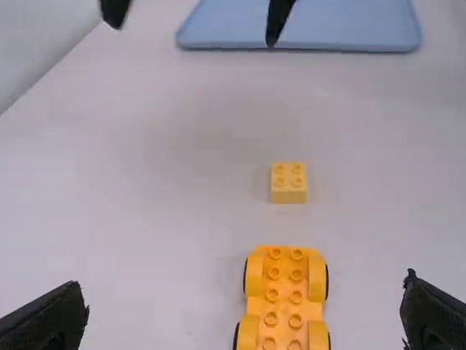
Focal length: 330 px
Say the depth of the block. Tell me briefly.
It's about 0.297m away.

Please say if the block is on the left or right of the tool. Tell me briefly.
Right, judging by the image.

